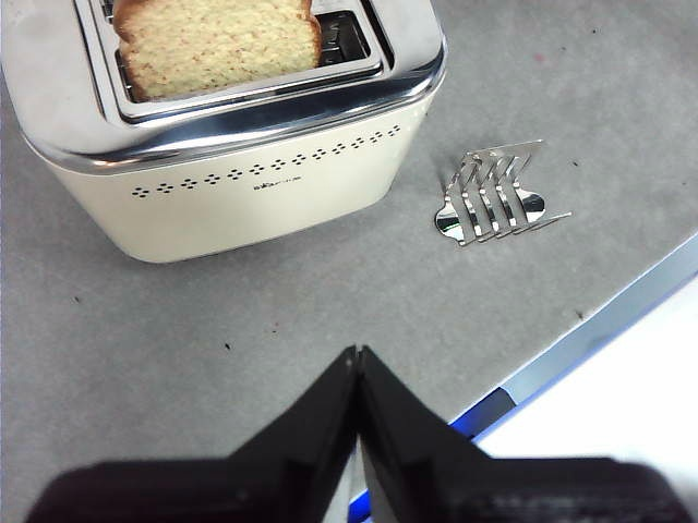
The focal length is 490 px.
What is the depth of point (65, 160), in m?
0.25
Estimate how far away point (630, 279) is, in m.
0.48
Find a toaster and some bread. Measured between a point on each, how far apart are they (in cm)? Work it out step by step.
Toaster: at (200, 173), depth ≈ 28.0 cm
Bread: at (182, 46), depth ≈ 27.2 cm
Gap across the image ≈ 6.8 cm
Depth gap = 28.0 − 27.2 = 0.8 cm
Distance = √(gap across the image² + depth gap²) = √(6.8² + 0.8²) = 6.8 cm
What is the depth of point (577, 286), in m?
0.47
